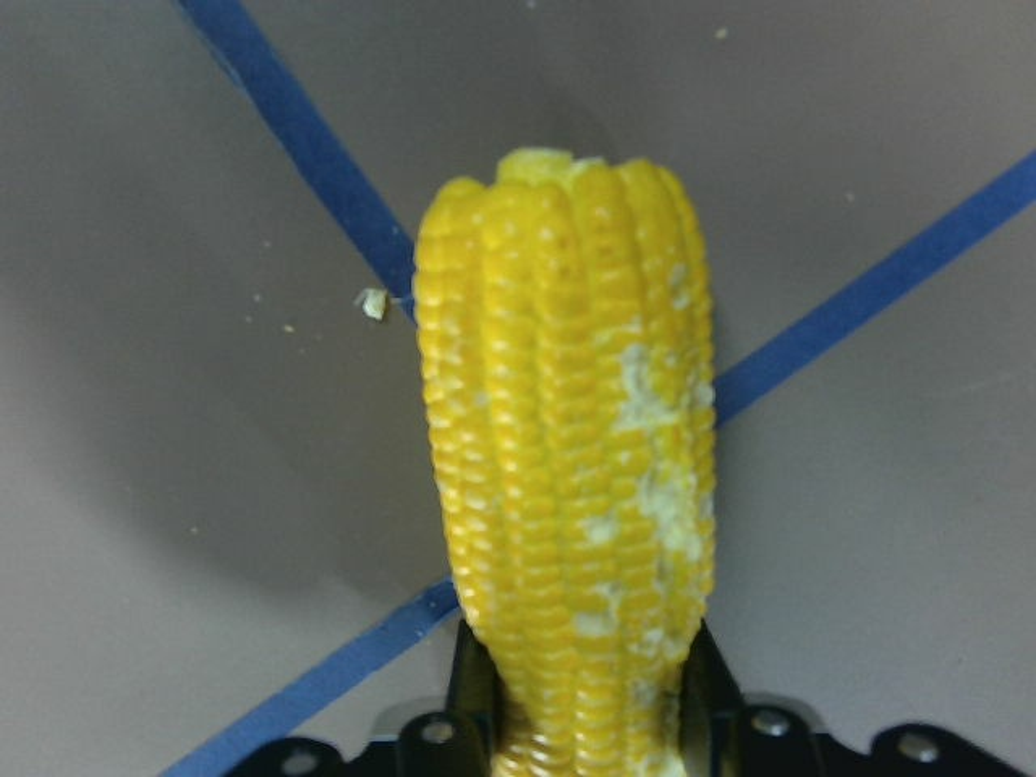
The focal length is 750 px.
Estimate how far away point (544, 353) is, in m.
0.11
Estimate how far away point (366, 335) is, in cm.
15.4
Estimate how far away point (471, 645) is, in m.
0.14
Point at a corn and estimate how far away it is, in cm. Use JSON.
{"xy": [562, 275], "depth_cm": 10.9}
